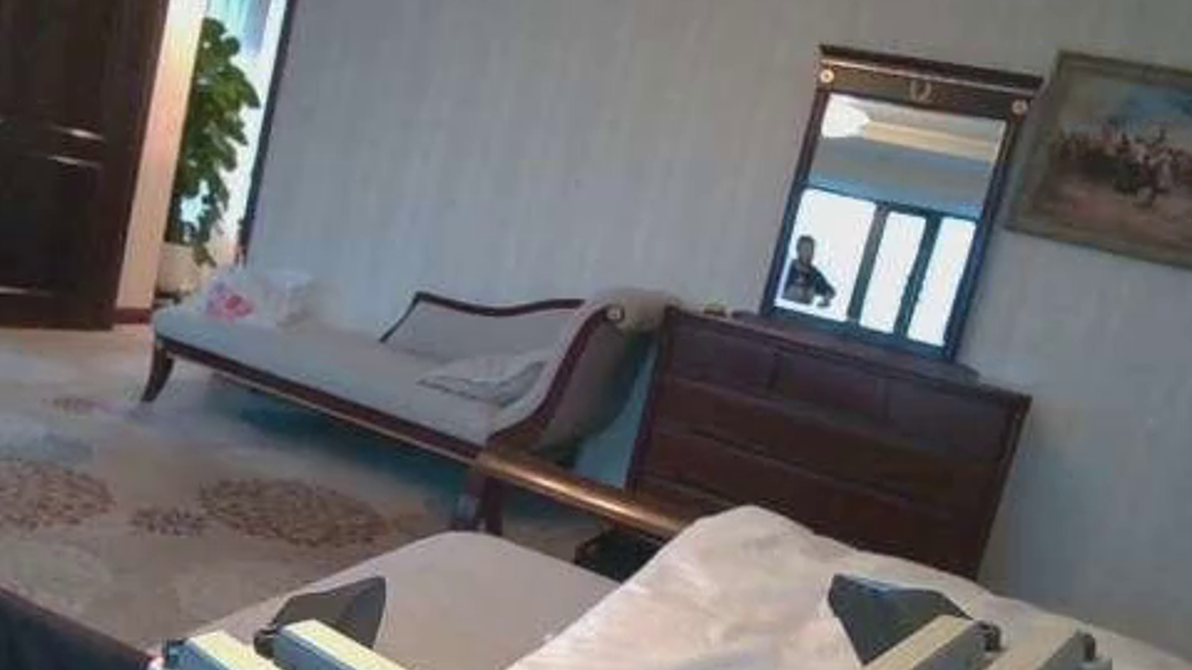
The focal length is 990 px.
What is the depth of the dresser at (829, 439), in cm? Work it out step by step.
Physical size ~ 149.0 cm
Opposite edges: (649, 399), (1003, 479)
Size in the image = sqrt((1003 - 649)**2 + (479 - 399)**2) = 363 px
Depth = focal length * physical size / size in the image = 990 * 149.0 / 363 = 406.4 cm
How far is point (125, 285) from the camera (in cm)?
625.6
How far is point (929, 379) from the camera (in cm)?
395.2
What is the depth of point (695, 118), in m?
4.856
